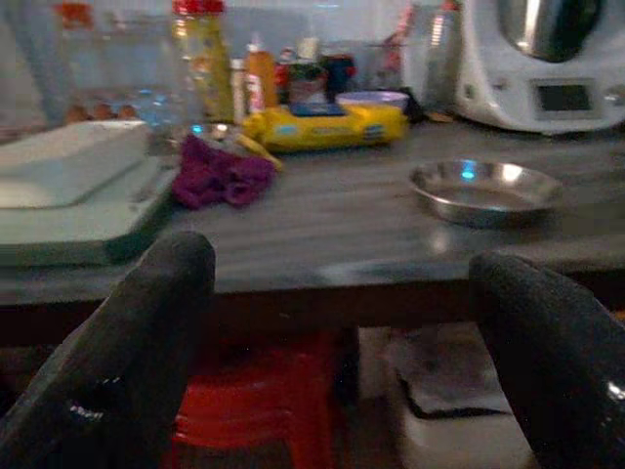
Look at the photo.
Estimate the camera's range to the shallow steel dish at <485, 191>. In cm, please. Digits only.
44.2
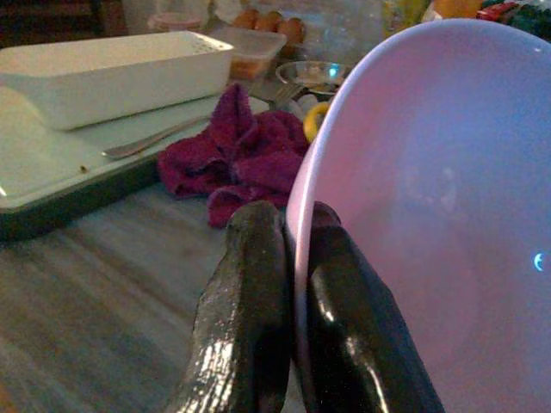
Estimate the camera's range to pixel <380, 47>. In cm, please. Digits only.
8.3
